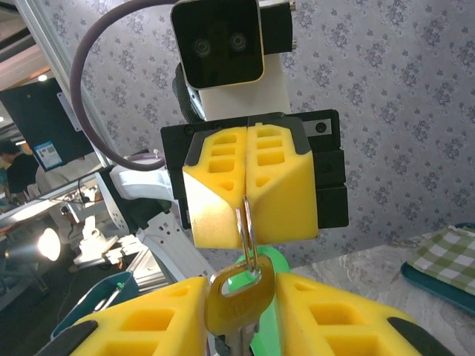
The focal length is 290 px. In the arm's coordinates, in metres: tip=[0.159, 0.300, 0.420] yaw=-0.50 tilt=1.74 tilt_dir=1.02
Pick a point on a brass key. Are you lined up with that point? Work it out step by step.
Brass key: at (234, 300)
Going straight down, the gripper lands at: (245, 297)
Error right in the picture ≈ -0.003 m
Error up in the picture ≈ -0.004 m
Picture right, in the arm's axes = (cos(yaw), sin(yaw)) = (cos(-0.50), sin(-0.50)) = (0.878, -0.479)
Picture up, in the arm's axes = (-sin(yaw), cos(yaw)) = (0.479, 0.878)
Move = error right × picture right + error up × picture up = -0.003 × (0.878, -0.479) + (-0.004) × (0.479, 0.878) = (-0.005, -0.002) m
Goal = tip + move = (0.159, 0.300) + (-0.005, -0.002) = (0.154, 0.298) m
Distance to move = √((-0.005)² + (-0.002)²) = 0.005 m
Lined up (within 0.02 m)? 0.005 < 0.02, so yes
